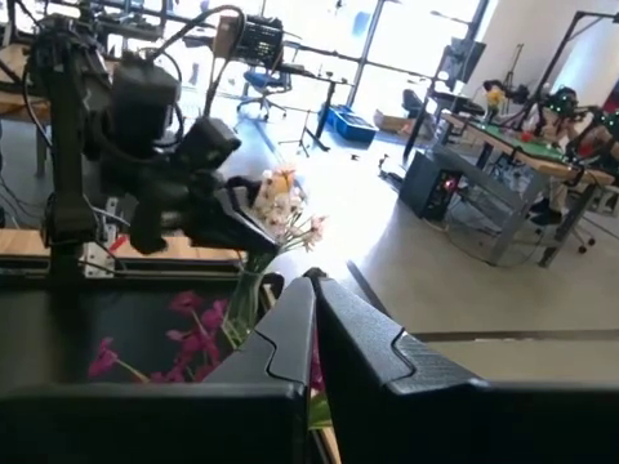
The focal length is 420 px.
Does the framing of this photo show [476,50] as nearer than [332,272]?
No

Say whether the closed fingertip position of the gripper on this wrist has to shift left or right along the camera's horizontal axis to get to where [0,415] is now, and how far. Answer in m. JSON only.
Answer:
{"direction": "left", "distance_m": 0.028}

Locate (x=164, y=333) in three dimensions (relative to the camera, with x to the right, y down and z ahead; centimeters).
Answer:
(-25.5, 17.7, 72.1)

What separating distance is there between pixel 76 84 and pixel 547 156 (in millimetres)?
3428

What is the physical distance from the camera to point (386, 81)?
17.664 feet

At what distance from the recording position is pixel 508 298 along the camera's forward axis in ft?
9.81

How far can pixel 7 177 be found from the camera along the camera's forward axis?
2.46 m

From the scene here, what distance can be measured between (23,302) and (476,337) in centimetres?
235.9

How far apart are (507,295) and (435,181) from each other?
113.6 centimetres

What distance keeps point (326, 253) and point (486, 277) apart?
48.92 inches

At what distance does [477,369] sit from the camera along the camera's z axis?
2242mm

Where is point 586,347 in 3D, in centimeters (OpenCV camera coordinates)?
(171.2, 71.6, 270.5)

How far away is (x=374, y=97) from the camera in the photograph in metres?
5.46

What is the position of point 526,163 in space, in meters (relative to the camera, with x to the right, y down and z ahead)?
(1.568, -0.500, 3.127)

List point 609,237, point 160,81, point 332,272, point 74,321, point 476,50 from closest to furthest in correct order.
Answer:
point 160,81, point 74,321, point 332,272, point 476,50, point 609,237

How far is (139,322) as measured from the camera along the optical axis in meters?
0.73

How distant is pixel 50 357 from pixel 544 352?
267.0 cm

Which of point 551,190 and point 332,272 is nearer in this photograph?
point 332,272

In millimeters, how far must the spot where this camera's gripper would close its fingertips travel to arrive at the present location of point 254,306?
659

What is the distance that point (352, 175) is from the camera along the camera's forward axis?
4.42m

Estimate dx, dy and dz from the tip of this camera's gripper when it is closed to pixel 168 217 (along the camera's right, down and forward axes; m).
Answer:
(-0.129, -0.031, 0.256)

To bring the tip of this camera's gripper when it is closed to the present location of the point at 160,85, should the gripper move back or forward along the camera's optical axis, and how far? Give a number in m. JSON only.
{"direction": "forward", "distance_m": 0.274}

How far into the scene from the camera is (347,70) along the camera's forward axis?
5161 millimetres

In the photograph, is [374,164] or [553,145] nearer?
[553,145]

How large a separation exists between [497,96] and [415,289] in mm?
1948

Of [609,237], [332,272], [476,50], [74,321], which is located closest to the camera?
[74,321]

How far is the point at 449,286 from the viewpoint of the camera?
2.91 meters
